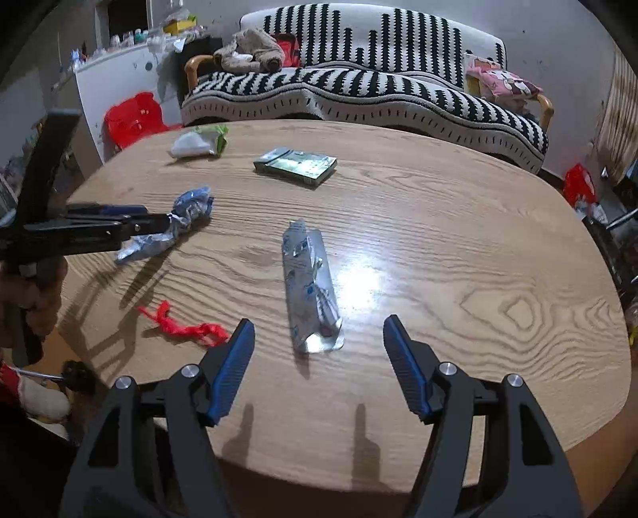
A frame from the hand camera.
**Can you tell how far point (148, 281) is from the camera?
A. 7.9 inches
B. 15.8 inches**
A. 7.9 inches

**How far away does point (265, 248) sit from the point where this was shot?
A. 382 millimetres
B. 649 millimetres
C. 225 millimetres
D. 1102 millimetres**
C. 225 millimetres

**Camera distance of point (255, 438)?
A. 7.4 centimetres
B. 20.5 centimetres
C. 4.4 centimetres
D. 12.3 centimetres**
D. 12.3 centimetres

